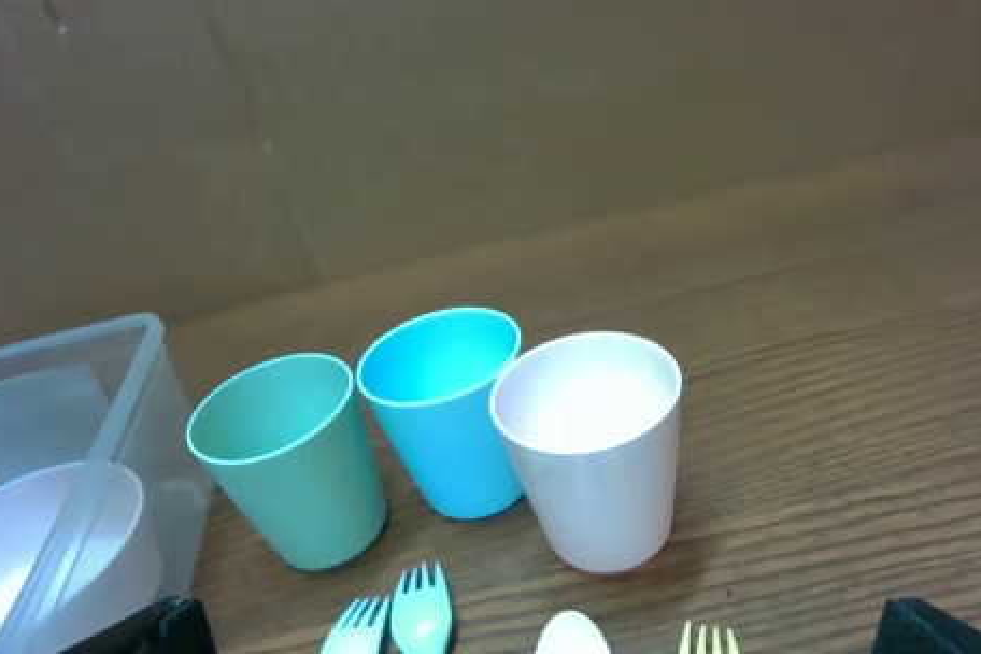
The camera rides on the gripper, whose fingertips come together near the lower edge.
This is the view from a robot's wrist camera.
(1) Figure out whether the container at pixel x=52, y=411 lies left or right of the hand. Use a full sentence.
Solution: Aligning the TCP with the container at pixel x=52, y=411 requires a shift to the left.
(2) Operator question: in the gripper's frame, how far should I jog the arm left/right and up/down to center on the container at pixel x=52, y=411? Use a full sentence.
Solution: The sideways and vertical offset from the gripper's axis to the container at pixel x=52, y=411 is 266 mm left and 102 mm down.
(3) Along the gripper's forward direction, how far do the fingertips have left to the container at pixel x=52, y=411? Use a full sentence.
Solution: In the gripper's forward direction, the gap from the tips to the container at pixel x=52, y=411 measures 267 mm.
